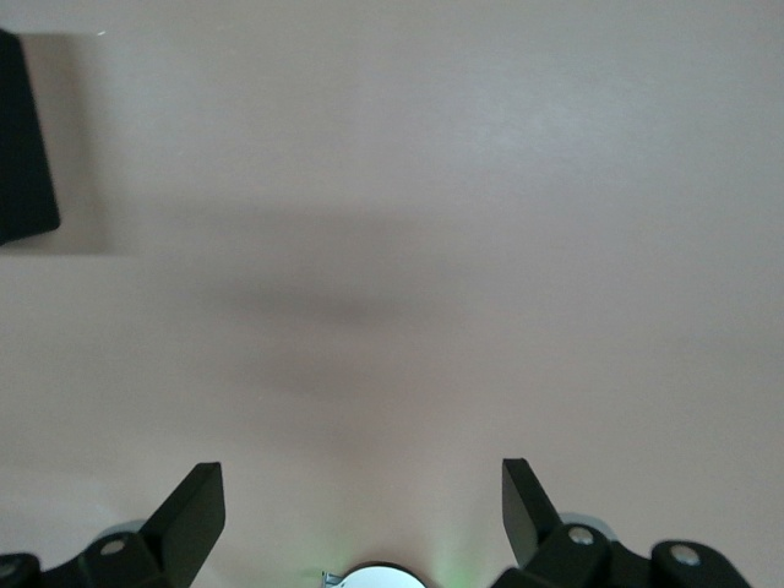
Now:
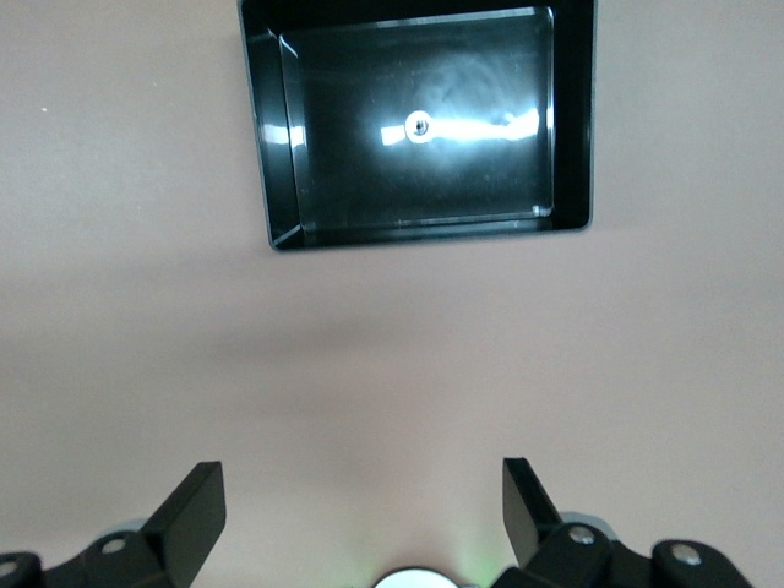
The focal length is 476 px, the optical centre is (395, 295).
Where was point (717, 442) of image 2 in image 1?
[717, 500]
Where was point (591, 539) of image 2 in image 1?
on the gripper
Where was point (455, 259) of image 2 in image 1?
[492, 267]
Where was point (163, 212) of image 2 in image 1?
[204, 163]
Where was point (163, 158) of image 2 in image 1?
[214, 107]
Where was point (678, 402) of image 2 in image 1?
[686, 453]
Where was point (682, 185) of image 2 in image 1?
[742, 236]
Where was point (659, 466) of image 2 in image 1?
[653, 512]
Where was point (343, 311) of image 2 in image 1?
[368, 298]
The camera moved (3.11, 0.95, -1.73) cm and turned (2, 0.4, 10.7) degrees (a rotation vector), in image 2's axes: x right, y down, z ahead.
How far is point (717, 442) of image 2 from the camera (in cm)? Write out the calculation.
In image 1: (717, 500)
Lens distortion: small
Corrected for the turn = (717, 500) rotated by (-2, -0.4, -10.7) degrees = (751, 455)
Disparity in x = 751 − 717 = 34 px
Pixels from centre = 751 − 395 = 356 px
Depth = (focal length × move right − pixels from centre × move ahead) ÷ disparity = (476 × 3.11 − 356 × (-1.73)) ÷ 34 = (1480.36 − (-615.88)) ÷ 34 = 2096.24 ÷ 34 = 61.7 cm
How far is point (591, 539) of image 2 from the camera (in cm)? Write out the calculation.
In image 1: it moves with the camera, so can't triangulate
Depth ≈ 10.1 cm
